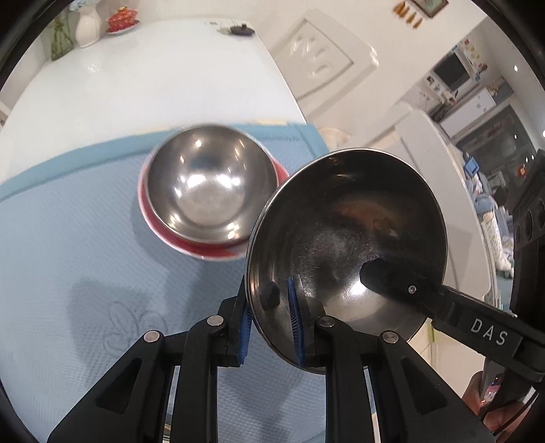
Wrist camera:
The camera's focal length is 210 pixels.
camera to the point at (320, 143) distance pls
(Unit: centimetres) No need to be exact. The point at (320, 143) sits about 28 cm away.
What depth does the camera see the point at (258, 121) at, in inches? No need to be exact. 11 in.
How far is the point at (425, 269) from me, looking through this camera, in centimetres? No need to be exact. Depth: 10 cm.
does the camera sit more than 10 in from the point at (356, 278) Nope
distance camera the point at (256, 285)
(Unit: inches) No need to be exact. Looks like 4 in.
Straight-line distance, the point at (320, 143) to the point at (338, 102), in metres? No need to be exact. My estimate is 0.17 m.
